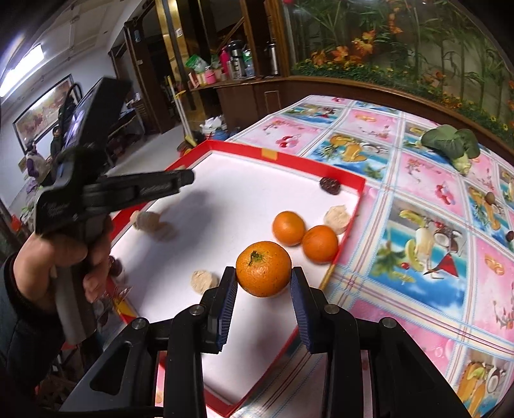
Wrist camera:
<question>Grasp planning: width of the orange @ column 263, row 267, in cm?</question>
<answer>3.1 cm.</answer>
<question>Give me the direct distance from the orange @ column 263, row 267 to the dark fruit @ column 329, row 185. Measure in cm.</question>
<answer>15.8 cm.</answer>
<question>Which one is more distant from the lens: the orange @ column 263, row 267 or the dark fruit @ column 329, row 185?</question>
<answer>The dark fruit.</answer>
